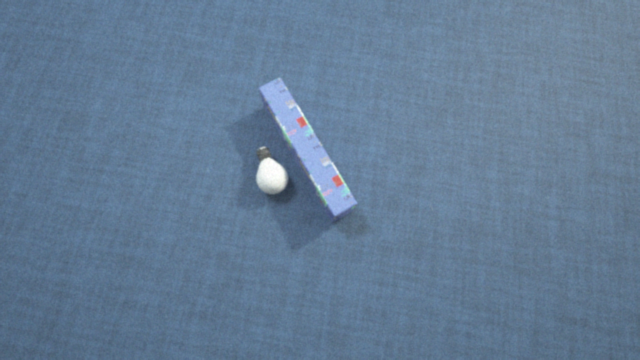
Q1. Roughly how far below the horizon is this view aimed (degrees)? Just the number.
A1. 75

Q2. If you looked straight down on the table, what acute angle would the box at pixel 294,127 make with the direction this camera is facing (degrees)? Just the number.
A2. 34

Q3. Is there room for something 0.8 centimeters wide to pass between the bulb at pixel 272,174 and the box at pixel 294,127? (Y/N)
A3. Y

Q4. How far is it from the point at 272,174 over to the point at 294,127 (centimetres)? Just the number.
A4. 4.3

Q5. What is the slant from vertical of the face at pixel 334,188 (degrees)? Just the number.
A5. 90

